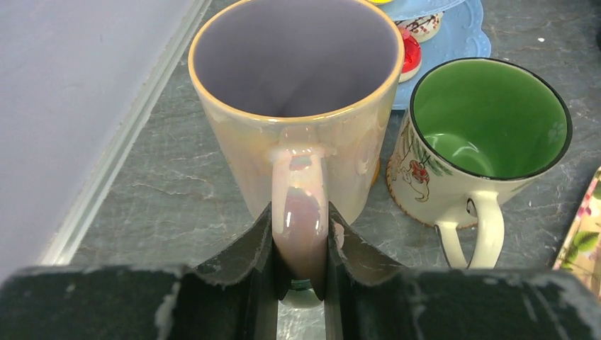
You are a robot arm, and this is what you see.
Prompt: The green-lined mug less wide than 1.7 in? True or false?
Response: false

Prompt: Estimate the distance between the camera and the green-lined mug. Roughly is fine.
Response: 11 in

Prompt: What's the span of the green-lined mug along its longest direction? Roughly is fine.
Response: 6 in

